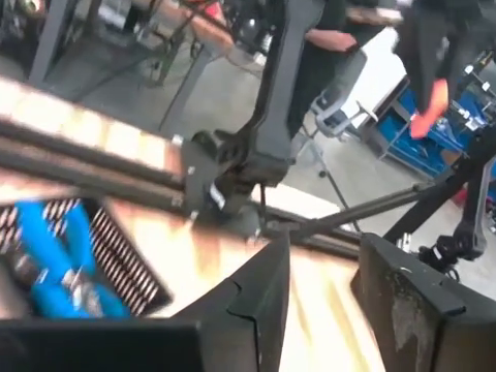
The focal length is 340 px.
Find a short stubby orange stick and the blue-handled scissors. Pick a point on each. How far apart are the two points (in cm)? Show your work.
Short stubby orange stick: at (423, 120), depth ≈ 28.9 cm
Blue-handled scissors: at (69, 298), depth ≈ 28.1 cm
Offset in the image plane ≈ 33.8 cm
Depth offset = 28.9 - 28.1 = 0.8 cm
Straight-line distance = √(offset in the image plane² + depth offset²) = √(33.8² + 0.8²) = 33.8 cm
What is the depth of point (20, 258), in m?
0.28
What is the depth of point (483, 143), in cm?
58.2
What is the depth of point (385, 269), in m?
0.08
